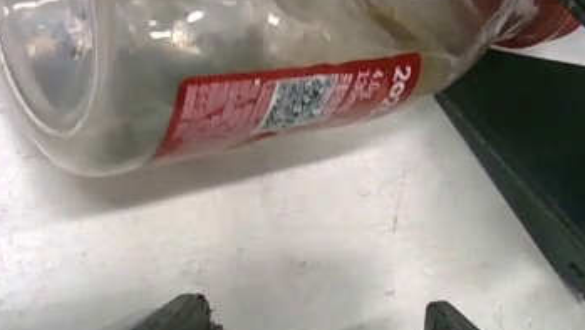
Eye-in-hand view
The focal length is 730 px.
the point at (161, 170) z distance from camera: 15.9cm
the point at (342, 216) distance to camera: 17.8cm
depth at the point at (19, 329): 13.6cm
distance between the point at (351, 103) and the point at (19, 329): 7.5cm
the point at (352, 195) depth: 18.1cm
